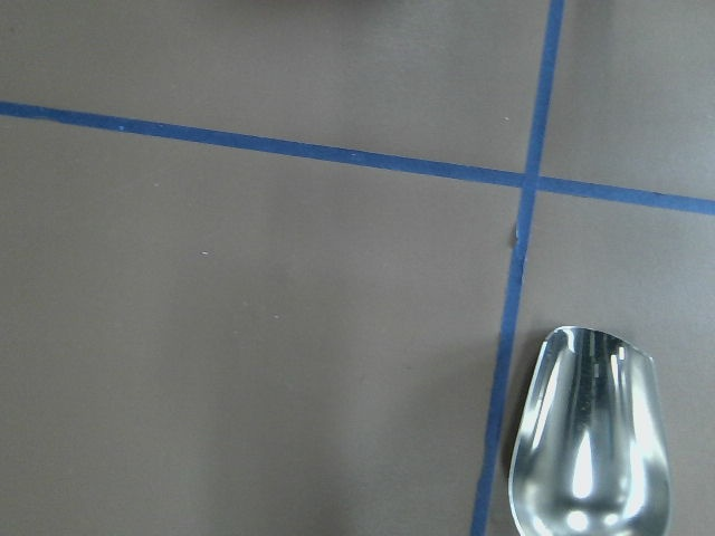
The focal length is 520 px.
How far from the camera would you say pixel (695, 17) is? Approx. 359 mm
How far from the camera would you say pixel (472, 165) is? Approx. 358 mm
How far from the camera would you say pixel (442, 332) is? Approx. 354 mm
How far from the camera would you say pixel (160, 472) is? Approx. 353 mm
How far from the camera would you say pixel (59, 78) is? Approx. 367 mm
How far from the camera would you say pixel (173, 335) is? Approx. 357 mm
